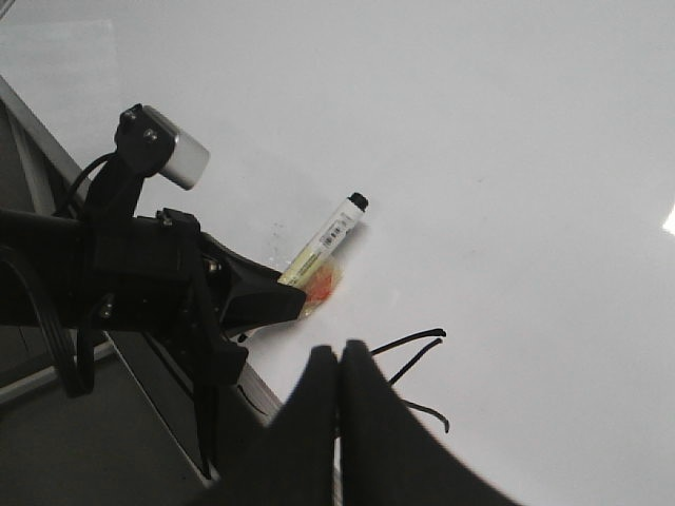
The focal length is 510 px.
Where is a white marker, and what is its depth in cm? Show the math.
Pixel: (348, 215)
Edge pixels: (288, 285), (363, 196)
Span in the image = sqrt((363 - 288)^2 + (285 - 196)^2) = 116 px
Physical span ≈ 8.0 cm
Depth = focal length * physical span / span in the image = 510 * 8.0 / 116 = 35.2 cm
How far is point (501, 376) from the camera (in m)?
0.295
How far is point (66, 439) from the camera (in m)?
1.240
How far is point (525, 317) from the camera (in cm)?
30.0
